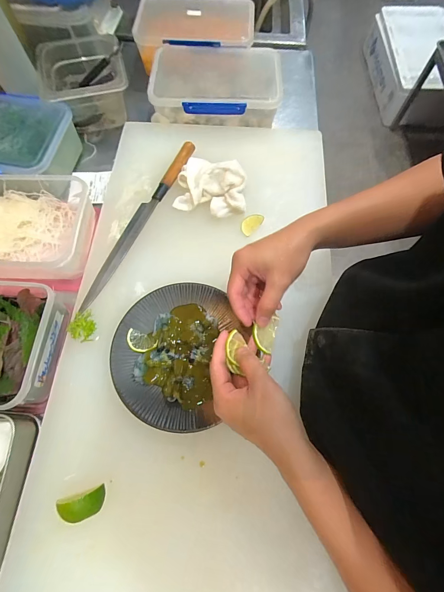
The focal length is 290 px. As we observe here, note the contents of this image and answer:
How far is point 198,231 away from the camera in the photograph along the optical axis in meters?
0.492

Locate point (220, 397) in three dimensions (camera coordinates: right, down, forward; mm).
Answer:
(-2, 104, 299)

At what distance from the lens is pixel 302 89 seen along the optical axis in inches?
27.14

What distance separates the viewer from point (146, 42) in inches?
24.08

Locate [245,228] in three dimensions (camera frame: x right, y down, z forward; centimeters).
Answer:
(3.9, -11.3, 49.1)

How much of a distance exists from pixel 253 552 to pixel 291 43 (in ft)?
3.363

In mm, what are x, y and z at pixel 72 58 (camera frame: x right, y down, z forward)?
(-307, -490, 601)

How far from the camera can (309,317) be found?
442mm

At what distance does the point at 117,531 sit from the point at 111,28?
881mm

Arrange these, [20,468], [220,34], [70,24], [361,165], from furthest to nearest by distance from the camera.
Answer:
[361,165]
[220,34]
[70,24]
[20,468]

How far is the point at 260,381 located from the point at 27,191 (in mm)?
501

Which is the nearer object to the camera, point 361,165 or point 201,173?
point 201,173

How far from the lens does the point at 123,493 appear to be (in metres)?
0.355

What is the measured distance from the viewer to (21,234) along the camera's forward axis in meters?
0.501

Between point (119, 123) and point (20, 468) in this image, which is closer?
point (20, 468)

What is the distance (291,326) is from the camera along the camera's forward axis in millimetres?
437

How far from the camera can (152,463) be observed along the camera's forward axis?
36.7 centimetres

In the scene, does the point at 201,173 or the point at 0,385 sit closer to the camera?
the point at 0,385

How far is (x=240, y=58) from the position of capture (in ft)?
1.975

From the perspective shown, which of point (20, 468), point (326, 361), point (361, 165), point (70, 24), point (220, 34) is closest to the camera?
point (326, 361)

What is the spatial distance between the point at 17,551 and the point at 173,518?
174 mm

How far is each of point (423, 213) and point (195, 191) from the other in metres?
0.337

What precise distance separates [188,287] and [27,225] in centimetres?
31.3
